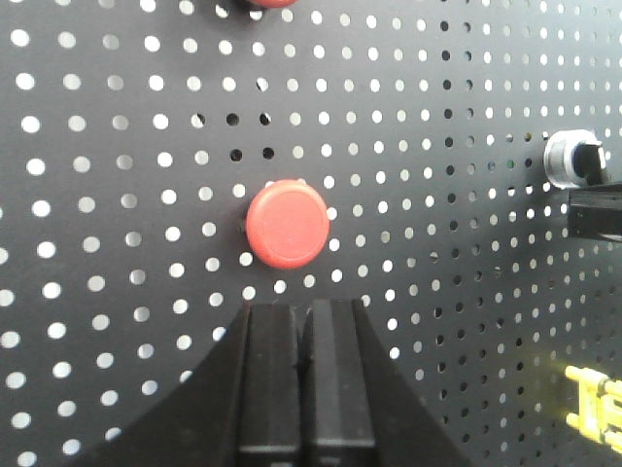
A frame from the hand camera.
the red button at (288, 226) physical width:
3.8 cm.
